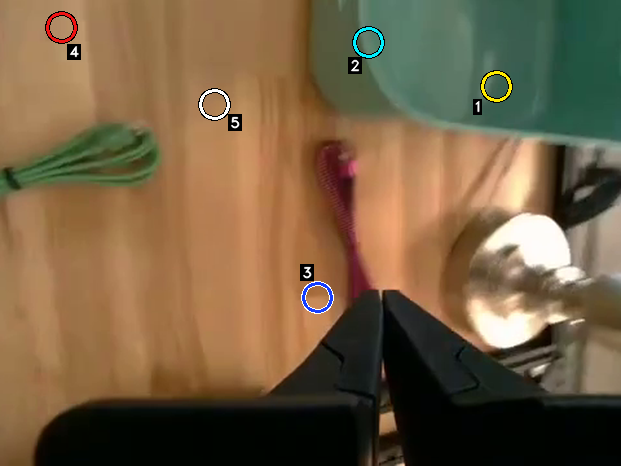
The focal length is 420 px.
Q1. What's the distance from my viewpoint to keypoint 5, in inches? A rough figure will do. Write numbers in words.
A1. Twelve inches

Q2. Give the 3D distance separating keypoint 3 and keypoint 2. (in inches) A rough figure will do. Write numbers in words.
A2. Eight inches

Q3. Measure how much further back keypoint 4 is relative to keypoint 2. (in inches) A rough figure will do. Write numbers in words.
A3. Two inches

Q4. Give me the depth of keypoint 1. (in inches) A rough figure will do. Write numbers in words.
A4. Fourteen inches

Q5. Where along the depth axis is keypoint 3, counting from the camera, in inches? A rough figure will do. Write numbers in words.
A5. Fourteen inches

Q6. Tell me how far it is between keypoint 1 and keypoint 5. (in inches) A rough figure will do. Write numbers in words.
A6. Ten inches

